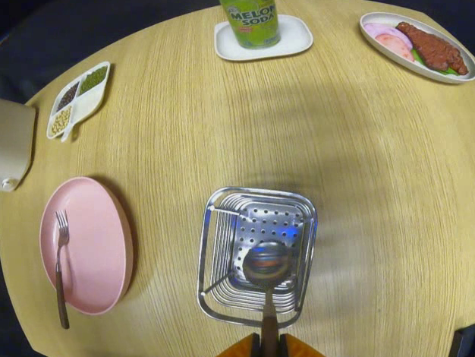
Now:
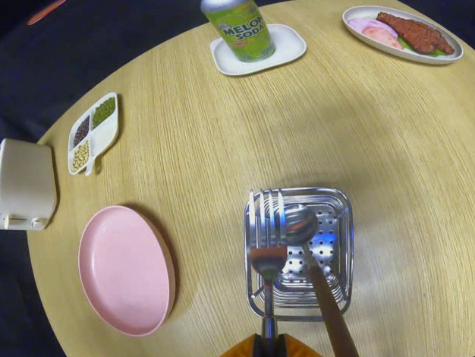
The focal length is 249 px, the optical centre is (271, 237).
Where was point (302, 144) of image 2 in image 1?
[282, 140]
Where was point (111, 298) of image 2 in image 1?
[68, 271]
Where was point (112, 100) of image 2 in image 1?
[104, 69]
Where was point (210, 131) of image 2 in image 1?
[192, 113]
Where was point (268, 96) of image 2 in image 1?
[259, 86]
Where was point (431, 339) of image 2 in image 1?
[379, 353]
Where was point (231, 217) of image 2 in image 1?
[196, 203]
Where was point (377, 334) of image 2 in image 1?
[326, 343]
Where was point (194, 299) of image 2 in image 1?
[149, 283]
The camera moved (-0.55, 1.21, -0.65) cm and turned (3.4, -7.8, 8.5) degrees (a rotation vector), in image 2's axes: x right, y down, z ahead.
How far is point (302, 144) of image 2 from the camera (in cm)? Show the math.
Match in image 1: (282, 140)
Lens distortion: too large to triangulate
Estimated depth ~ 27.3 cm
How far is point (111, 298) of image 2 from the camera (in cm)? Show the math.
Match in image 1: (68, 271)
Lens distortion: too large to triangulate
Estimated depth ~ 33.4 cm
